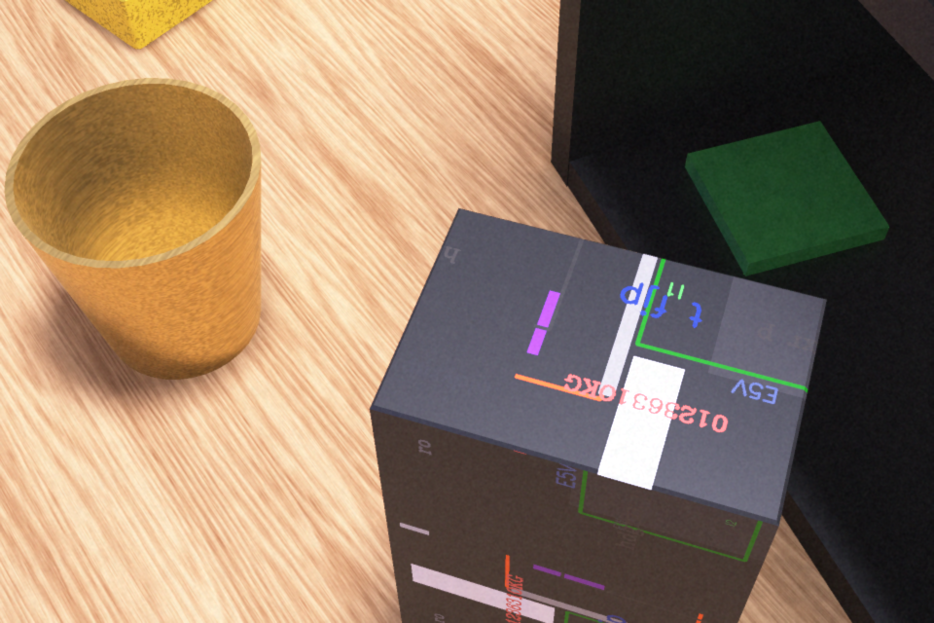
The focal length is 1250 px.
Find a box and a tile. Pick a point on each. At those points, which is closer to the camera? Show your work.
Box: at (587, 432), depth: about 27.5 cm
Tile: at (785, 198), depth: about 51.1 cm
Comparison: 27.5 < 51.1
Closer: box
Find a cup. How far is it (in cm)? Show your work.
Position in the image: (144, 202)
Edge pixels: (73, 98), (256, 329)
Span in the image = sqrt((256 - 73)^2 + (329 - 98)^2) = 295 px
Actual span: about 11.2 cm
Depth = focal length * actual span / span in the image = 1250 * 11.2 / 295 = 47.5 cm
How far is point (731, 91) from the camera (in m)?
0.55
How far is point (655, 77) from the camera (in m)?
0.52
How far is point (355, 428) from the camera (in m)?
0.48
